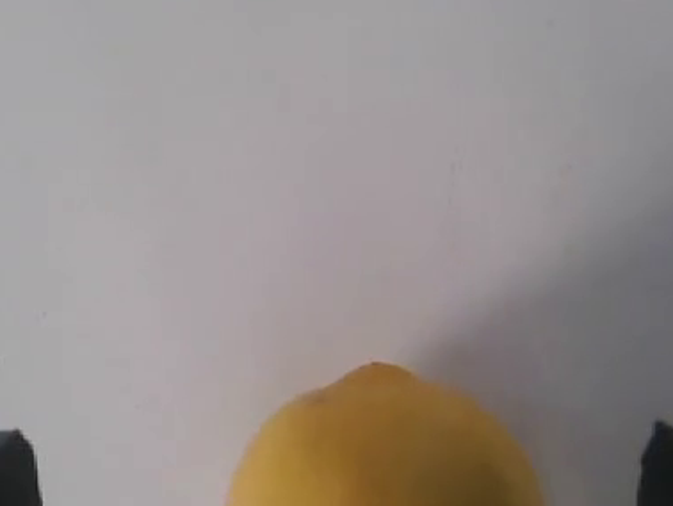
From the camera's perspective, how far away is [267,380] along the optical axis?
0.196 m

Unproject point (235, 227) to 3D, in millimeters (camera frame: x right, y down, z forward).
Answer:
(-23, -6, 202)

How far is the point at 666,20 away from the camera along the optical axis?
204mm

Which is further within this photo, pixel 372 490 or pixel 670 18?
pixel 670 18

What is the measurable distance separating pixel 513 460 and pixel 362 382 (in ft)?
0.100

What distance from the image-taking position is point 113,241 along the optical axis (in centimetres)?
20.4

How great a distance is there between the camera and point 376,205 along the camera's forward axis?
0.657ft

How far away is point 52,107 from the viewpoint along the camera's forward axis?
8.30 inches

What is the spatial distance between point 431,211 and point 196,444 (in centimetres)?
7.5

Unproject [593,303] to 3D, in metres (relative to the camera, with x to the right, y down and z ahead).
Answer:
(0.057, 0.011, 0.194)

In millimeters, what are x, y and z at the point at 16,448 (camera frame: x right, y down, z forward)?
(-40, 24, 109)

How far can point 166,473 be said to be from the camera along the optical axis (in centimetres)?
19.5

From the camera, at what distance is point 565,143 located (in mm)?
200

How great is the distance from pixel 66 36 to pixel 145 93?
0.025m

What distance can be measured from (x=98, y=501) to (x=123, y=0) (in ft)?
0.389

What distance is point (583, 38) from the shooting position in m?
0.204

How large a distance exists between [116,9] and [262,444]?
0.386 feet

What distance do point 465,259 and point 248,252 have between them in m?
0.050

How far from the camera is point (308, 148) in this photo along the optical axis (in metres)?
0.204

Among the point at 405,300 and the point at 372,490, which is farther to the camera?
the point at 405,300

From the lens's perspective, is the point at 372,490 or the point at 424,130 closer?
the point at 372,490
